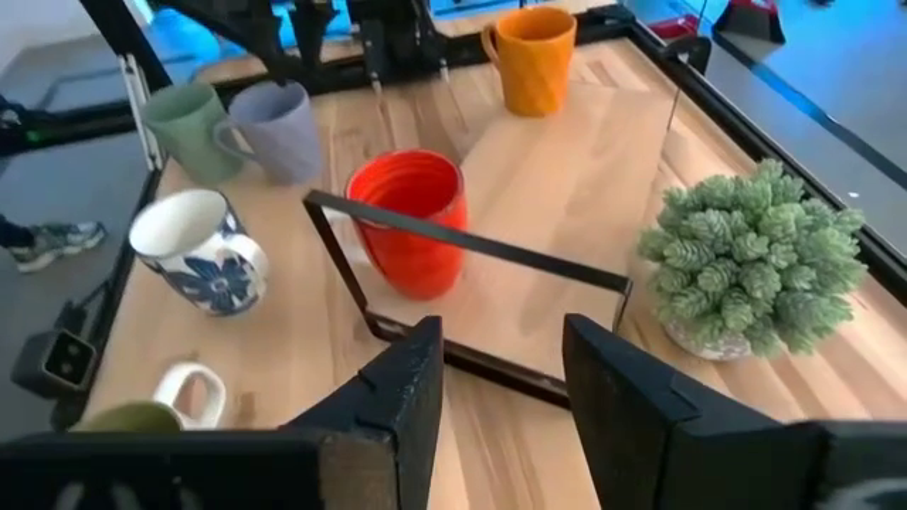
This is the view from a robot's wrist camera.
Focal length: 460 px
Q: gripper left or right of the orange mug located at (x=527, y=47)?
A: Left.
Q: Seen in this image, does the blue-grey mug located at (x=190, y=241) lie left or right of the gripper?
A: Left.
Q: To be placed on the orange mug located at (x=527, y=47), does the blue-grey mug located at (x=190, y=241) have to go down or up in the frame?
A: Up.
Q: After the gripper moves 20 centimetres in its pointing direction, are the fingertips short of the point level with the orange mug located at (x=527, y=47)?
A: Yes.
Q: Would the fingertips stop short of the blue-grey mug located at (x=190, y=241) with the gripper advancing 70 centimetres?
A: No.
